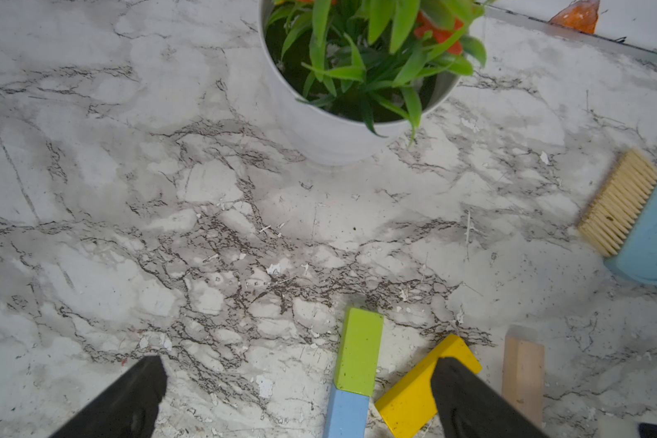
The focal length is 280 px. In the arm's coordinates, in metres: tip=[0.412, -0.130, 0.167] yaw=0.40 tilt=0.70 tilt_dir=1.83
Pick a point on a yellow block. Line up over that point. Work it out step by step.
Yellow block: pixel (406, 405)
Spot straight below the gripper: (276, 312)
Error right in the picture ≈ 0.105 m
Error up in the picture ≈ -0.066 m
Picture right, in the arm's axes = (cos(yaw), sin(yaw)) = (cos(0.40), sin(0.40)) = (0.921, 0.389)
Picture up, in the arm's axes = (-sin(yaw), cos(yaw)) = (-0.389, 0.921)
Move = error right * picture right + error up * picture up = 0.105 * (0.921, 0.389) + (-0.066) * (-0.389, 0.921) = (0.122, -0.020) m
Goal = tip + move = (0.412, -0.130) + (0.122, -0.020) = (0.534, -0.150) m
Length of the move = sqrt(0.122^2 + (-0.020)^2) = 0.124 m
Lined up before the move (within 0.02 m)? 0.124 >= 0.02, so no
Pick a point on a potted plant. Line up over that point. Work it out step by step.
Potted plant: pixel (387, 15)
Spot straight below the gripper: (276, 312)
Error right in the picture ≈ 0.027 m
Error up in the picture ≈ 0.107 m
Picture right, in the arm's axes = (cos(yaw), sin(yaw)) = (cos(0.40), sin(0.40)) = (0.921, 0.389)
Picture up, in the arm's axes = (-sin(yaw), cos(yaw)) = (-0.389, 0.921)
Move = error right * picture right + error up * picture up = 0.027 * (0.921, 0.389) + 0.107 * (-0.389, 0.921) = (-0.017, 0.109) m
Goal = tip + move = (0.412, -0.130) + (-0.017, 0.109) = (0.395, -0.021) m
Length of the move = sqrt((-0.017)^2 + 0.109^2) = 0.110 m
Lined up before the move (within 0.02 m)? 0.110 >= 0.02, so no
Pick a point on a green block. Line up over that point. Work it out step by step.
Green block: pixel (359, 346)
Spot straight below the gripper: (276, 312)
Error right in the picture ≈ 0.067 m
Error up in the picture ≈ -0.023 m
Picture right, in the arm's axes = (cos(yaw), sin(yaw)) = (cos(0.40), sin(0.40)) = (0.921, 0.389)
Picture up, in the arm's axes = (-sin(yaw), cos(yaw)) = (-0.389, 0.921)
Move = error right * picture right + error up * picture up = 0.067 * (0.921, 0.389) + (-0.023) * (-0.389, 0.921) = (0.071, 0.005) m
Goal = tip + move = (0.412, -0.130) + (0.071, 0.005) = (0.483, -0.125) m
Length of the move = sqrt(0.071^2 + 0.005^2) = 0.071 m
Lined up before the move (within 0.02 m)? 0.071 >= 0.02, so no
